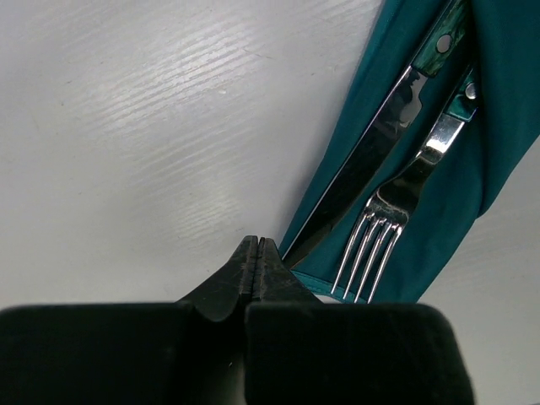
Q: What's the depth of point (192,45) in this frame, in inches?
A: approx. 5.6 inches
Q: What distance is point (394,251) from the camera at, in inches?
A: approx. 6.7 inches
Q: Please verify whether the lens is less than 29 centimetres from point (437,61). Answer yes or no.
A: yes
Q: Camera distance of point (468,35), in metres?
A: approx. 0.125 metres
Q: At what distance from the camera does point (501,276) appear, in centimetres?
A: approx. 18.9 centimetres
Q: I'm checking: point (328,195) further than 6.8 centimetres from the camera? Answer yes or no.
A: yes
